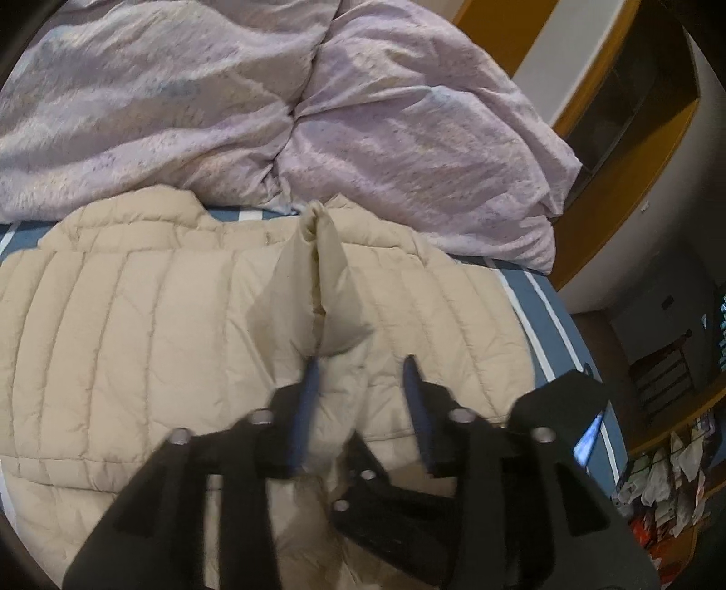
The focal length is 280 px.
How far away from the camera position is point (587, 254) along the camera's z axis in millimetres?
1120

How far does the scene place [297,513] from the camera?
0.121 meters

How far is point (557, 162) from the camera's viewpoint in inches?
14.77

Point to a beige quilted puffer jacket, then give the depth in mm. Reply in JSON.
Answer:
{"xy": [135, 341], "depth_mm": 144}

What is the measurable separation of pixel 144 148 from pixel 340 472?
34.9 centimetres

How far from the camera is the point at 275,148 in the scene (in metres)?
0.294

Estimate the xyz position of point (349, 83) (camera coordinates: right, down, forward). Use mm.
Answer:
(-13, -236, 244)

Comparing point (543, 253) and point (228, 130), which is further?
point (543, 253)

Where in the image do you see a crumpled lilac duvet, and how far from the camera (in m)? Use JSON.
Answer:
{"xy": [272, 100], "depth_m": 0.253}

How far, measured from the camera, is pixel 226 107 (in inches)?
8.88

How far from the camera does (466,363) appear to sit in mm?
245

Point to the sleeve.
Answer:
[317, 282]

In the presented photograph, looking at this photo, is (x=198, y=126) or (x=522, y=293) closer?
(x=198, y=126)

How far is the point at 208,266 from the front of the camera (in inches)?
7.62

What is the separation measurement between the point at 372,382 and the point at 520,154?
1.191 feet

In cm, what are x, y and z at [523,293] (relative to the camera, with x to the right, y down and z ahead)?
(29.2, -0.5, 44.5)

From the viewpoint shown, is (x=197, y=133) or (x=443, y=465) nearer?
(x=443, y=465)

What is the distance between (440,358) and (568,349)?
0.359 meters

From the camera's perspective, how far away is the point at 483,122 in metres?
0.281

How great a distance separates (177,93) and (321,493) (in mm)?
366
